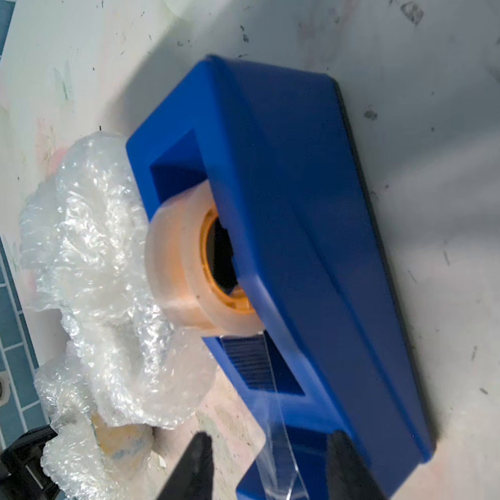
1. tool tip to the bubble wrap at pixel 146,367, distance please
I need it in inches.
Estimated at 3.7 inches.
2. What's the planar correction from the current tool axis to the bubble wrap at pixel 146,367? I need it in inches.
It's 2.2 inches to the left and 1.5 inches down.
